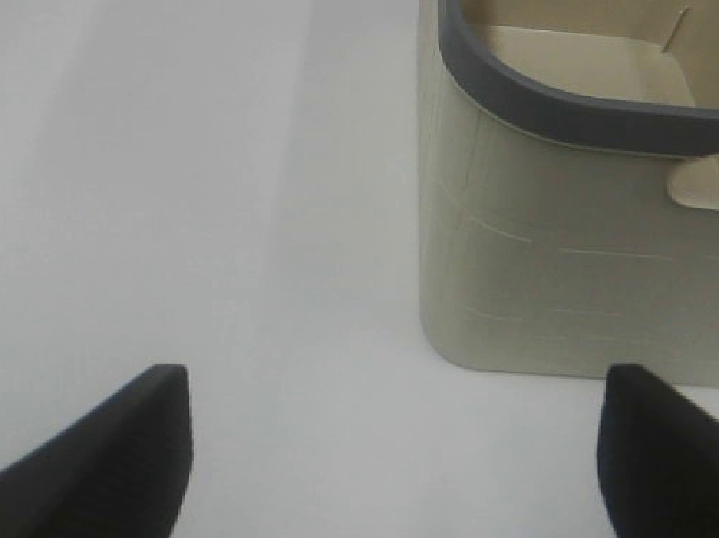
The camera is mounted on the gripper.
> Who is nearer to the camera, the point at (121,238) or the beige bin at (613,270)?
The nearer one is the beige bin at (613,270).
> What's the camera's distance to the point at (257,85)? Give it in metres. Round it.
Its depth is about 0.53 m.
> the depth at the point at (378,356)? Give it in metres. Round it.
0.41 m or so.
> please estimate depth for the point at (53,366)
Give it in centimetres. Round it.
The camera is 40 cm from the point at (53,366).
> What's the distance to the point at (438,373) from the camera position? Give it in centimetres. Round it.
Roughly 40 cm.
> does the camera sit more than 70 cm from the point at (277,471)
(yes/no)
no
